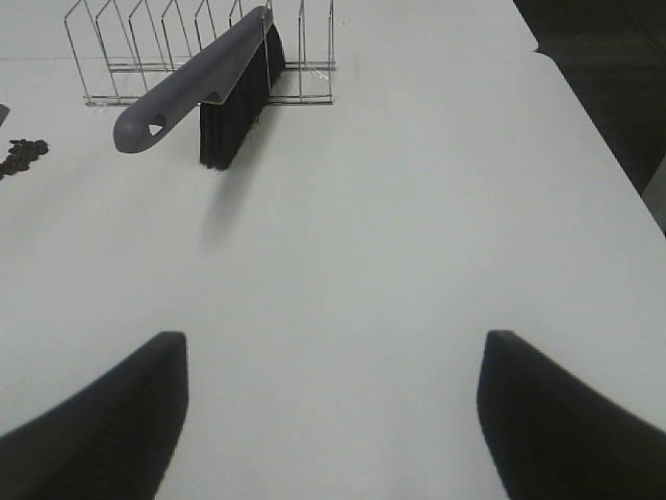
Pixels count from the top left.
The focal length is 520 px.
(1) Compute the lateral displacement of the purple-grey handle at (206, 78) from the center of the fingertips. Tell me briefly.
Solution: It comes to 0.103 meters to the left.
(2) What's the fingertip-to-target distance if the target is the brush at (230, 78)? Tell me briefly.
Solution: approx 0.439 meters
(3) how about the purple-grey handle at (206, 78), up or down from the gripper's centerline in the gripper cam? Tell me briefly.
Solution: Up, toward the purple-grey handle at (206, 78).
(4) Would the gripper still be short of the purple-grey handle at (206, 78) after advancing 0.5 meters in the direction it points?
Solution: no
